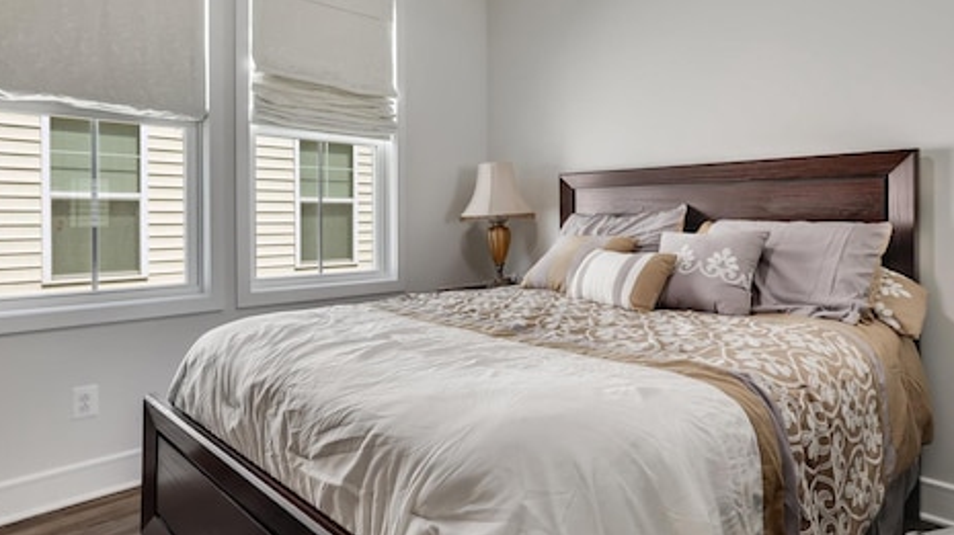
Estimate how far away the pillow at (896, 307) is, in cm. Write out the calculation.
Endpoints: (872, 292), (927, 311)
Actual span ≈ 20.3 cm
Span in the image = sqrt((927 - 872)^2 + (311 - 292)^2) = 58 px
Focal length ≈ 600 px
Distance from the camera = focal length * actual span / span in the image = 600 * 20.3 / 58 = 210.0 cm
